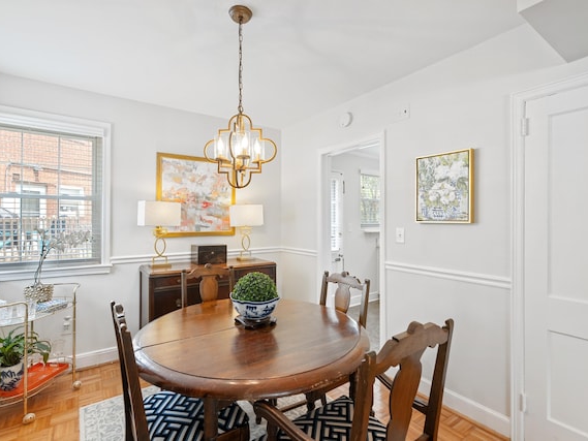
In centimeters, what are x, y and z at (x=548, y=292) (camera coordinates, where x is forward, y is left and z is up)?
(186, -148, -42)

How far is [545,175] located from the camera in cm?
187

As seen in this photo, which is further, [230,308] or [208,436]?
[230,308]

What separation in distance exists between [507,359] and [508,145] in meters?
1.37

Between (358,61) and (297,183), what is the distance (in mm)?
1735

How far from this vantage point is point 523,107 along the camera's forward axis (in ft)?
6.41

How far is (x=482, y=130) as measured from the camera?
7.08ft

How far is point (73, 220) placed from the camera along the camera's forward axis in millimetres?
2881

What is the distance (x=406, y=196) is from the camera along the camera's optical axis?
2.62 m

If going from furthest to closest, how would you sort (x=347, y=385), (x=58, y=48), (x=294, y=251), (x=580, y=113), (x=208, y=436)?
(x=294, y=251)
(x=347, y=385)
(x=58, y=48)
(x=580, y=113)
(x=208, y=436)

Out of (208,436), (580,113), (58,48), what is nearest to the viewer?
(208,436)

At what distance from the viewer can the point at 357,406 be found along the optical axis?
96cm

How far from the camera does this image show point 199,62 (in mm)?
2382

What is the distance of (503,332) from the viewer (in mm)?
2055

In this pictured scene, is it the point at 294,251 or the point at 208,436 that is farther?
the point at 294,251

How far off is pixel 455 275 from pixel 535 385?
0.76 meters

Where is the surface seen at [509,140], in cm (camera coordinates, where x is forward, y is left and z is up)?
(201, -136, 50)

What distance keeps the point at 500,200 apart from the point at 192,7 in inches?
87.7

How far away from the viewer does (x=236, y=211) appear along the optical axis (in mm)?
3459

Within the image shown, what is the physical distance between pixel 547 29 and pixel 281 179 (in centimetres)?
300

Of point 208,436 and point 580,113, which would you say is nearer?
point 208,436

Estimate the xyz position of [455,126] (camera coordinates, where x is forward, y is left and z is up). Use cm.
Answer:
(230, -117, 68)

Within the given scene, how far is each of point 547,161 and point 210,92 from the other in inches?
105
